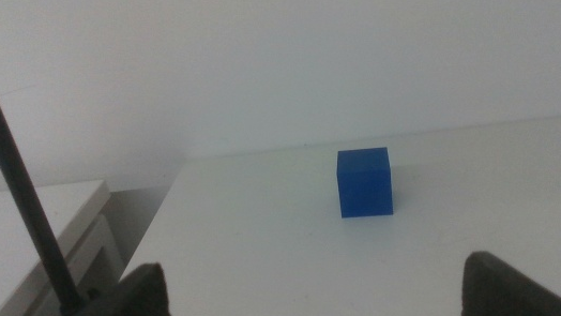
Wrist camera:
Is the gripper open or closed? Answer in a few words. It is open.
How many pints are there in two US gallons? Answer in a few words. 16 pints.
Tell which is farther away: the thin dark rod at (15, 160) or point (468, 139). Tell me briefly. Farther: point (468, 139)
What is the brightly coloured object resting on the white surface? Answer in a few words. A blue cube.
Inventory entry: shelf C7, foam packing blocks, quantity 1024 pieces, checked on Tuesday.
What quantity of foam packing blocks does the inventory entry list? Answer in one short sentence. The entry lists 1024 pieces.
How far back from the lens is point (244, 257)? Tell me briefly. Around 0.45 metres.
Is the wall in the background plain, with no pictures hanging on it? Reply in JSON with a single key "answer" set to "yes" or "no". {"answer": "yes"}
